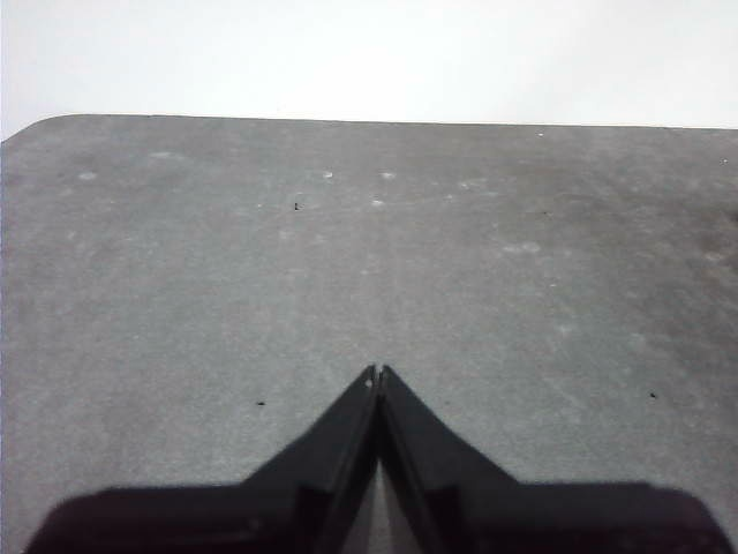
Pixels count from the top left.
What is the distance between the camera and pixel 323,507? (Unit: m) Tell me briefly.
Looks like 0.069 m.
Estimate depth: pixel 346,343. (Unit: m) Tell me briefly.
0.321 m, roughly.
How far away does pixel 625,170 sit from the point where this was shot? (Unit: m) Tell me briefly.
Approximately 0.596 m.
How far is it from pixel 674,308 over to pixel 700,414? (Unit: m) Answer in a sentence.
I'd say 0.104 m.
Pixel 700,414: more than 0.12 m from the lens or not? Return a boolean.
True
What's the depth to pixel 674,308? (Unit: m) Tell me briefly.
Estimated at 0.369 m.
